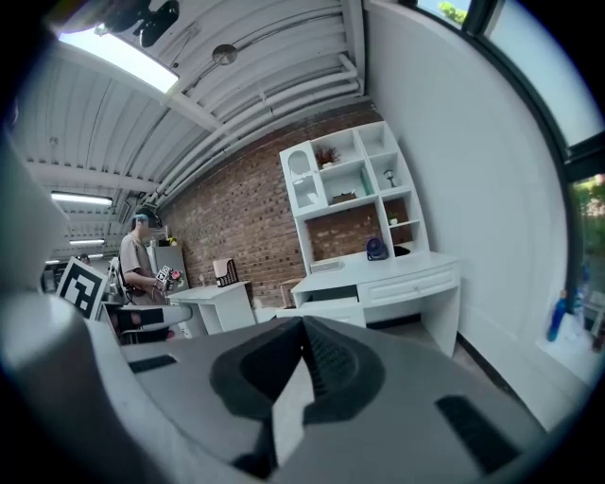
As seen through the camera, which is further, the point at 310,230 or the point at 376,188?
the point at 310,230

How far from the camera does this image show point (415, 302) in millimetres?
1134

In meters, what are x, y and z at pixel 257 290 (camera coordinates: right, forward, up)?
(-0.557, 1.653, -0.593)

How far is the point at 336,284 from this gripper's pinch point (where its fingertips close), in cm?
73.0

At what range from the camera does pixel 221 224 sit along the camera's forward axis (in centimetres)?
178.4

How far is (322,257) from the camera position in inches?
56.21

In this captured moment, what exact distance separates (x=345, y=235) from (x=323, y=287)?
73.4 cm

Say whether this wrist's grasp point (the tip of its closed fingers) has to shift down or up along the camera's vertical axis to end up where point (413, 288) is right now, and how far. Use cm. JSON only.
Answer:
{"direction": "down", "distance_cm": 19.5}

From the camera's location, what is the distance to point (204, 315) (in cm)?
128.1

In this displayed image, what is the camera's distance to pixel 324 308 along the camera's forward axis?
21.71 inches

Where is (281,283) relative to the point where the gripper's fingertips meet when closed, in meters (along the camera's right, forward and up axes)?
(-0.241, 1.459, -0.408)

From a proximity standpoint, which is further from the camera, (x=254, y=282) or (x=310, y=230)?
(x=254, y=282)

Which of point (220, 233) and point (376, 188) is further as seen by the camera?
point (220, 233)

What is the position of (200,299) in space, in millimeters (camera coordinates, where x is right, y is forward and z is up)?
(-1022, 1195, -570)

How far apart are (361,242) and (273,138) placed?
163.6 cm

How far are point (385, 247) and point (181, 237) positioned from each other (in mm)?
2981

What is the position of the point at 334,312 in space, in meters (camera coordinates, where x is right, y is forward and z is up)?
(0.125, 0.538, -0.284)

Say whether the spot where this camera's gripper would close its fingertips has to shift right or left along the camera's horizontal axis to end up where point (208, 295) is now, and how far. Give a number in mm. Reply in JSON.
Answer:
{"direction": "left", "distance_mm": 966}

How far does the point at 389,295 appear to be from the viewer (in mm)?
670

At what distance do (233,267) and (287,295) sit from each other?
30.58 inches

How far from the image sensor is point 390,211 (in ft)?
3.883

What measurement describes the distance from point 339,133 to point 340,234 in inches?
36.74

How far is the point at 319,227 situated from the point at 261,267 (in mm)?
825

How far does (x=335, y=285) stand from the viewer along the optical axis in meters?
0.759

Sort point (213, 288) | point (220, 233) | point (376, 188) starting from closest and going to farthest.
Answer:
point (376, 188) → point (213, 288) → point (220, 233)

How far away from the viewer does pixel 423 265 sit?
0.665 m

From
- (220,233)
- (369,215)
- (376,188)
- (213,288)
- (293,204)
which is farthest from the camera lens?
(220,233)
